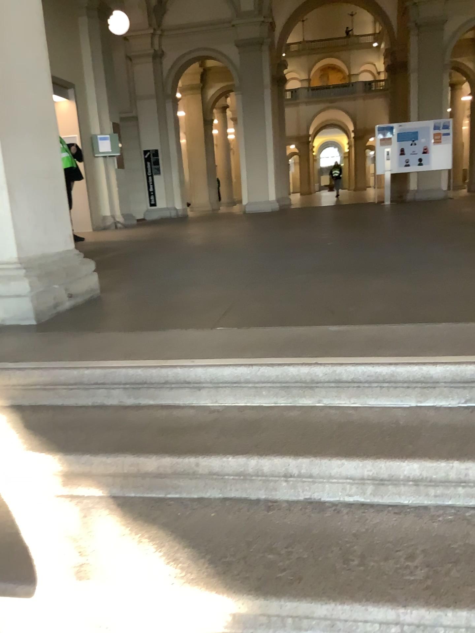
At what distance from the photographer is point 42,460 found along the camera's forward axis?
1.55 meters

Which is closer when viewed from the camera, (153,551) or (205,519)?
(153,551)

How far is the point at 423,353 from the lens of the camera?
63.5 inches

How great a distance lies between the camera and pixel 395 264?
131 inches

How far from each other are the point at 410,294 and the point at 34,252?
5.85 ft

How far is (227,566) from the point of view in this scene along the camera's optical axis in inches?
47.0

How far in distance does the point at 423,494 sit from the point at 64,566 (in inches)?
35.0

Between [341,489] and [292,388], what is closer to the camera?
[341,489]

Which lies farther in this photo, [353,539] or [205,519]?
[205,519]

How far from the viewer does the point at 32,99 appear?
8.28 feet

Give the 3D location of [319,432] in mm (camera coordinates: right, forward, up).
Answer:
(232, 1479, -345)

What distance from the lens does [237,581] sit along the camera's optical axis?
1.15 meters

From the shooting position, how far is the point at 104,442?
4.94ft

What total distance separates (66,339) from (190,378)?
0.64 m

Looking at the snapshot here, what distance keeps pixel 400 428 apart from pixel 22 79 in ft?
7.38

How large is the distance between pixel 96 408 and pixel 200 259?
245 cm

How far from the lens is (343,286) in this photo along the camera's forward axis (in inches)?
106

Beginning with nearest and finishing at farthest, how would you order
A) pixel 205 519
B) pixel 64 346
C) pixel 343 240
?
pixel 205 519, pixel 64 346, pixel 343 240

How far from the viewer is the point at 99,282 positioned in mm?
3406

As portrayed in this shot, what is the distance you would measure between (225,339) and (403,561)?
37.3 inches

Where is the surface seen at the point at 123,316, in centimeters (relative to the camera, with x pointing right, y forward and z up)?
(-51, 241, -3)

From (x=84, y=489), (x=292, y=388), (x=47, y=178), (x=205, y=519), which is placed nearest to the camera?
(x=205, y=519)

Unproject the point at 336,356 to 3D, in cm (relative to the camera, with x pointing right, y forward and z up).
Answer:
(31, 164, -14)
